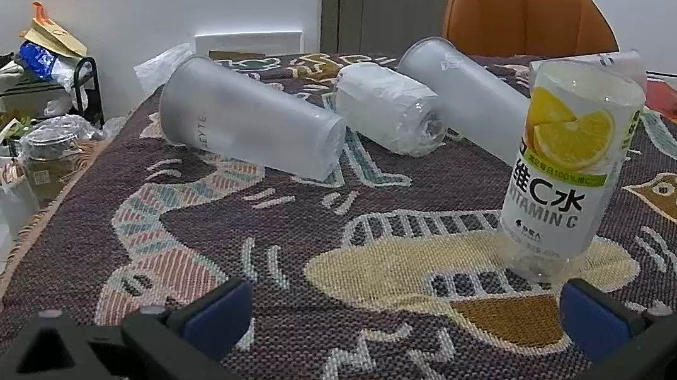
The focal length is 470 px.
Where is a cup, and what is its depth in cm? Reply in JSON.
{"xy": [215, 110], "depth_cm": 35.9}
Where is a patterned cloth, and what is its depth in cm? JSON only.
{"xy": [386, 297], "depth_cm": 25.9}
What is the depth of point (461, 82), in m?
0.44
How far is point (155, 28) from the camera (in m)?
1.64
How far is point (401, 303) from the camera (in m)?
0.25
